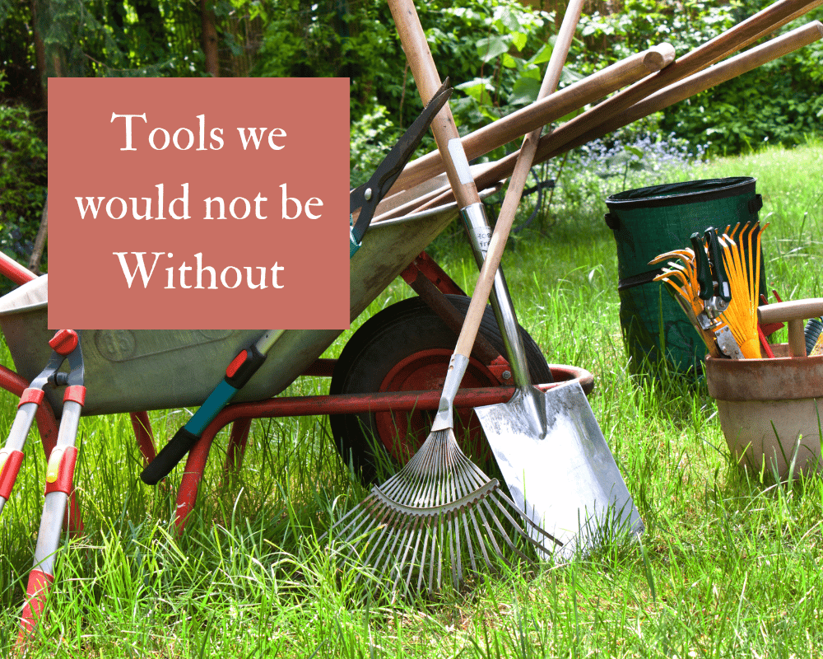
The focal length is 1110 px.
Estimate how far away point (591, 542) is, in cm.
223.8
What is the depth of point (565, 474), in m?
2.33
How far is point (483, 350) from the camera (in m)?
2.53
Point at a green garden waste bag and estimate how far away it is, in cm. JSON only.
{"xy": [662, 235], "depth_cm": 309.1}
